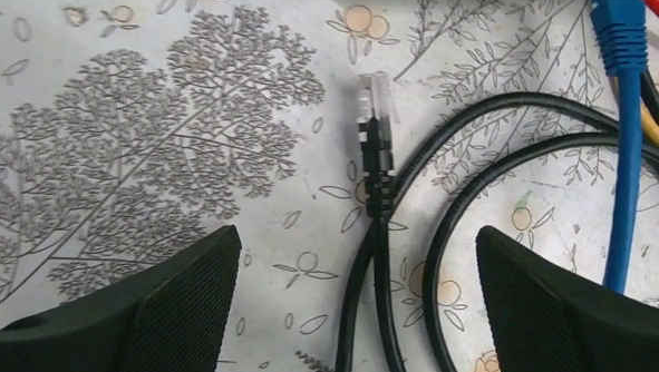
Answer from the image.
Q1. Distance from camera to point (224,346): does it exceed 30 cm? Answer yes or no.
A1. No

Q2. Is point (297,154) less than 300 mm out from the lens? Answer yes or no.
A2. Yes

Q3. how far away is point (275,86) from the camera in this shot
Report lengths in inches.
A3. 6.4 in

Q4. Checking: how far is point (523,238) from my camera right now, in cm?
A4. 17.2 cm

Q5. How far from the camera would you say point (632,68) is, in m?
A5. 0.134 m

